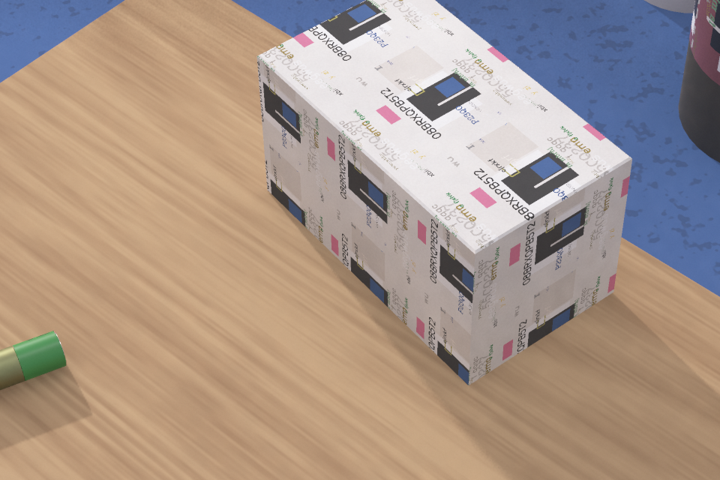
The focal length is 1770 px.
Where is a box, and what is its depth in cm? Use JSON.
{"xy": [442, 178], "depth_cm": 63.4}
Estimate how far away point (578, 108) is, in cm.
76.8
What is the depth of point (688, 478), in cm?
63.8
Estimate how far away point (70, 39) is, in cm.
80.3
